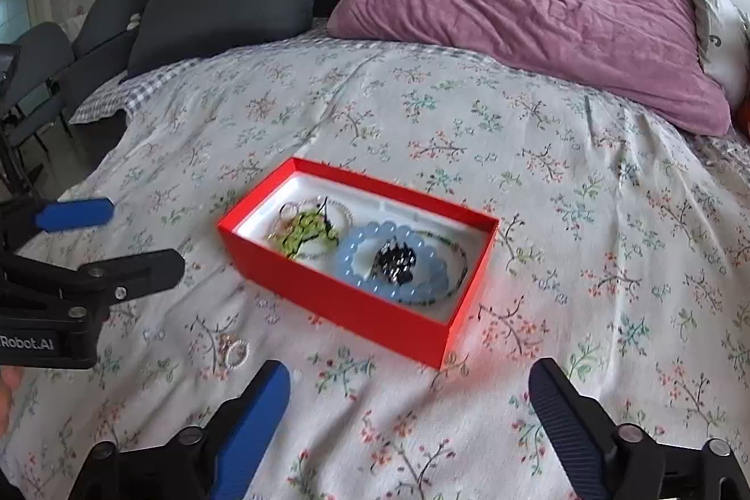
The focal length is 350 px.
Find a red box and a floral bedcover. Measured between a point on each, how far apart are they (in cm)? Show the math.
Red box: at (423, 337), depth ≈ 19.5 cm
Floral bedcover: at (403, 483), depth ≈ 17.0 cm
Difference across the image ≈ 8.2 cm
Depth difference = 19.5 − 17.0 = 2.5 cm
Straight-line distance = √(difference across the image² + depth difference²) = √(8.2² + 2.5²) = 8.6 cm
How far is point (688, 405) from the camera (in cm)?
18.4
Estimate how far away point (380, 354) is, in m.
0.223
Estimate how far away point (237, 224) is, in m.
0.239
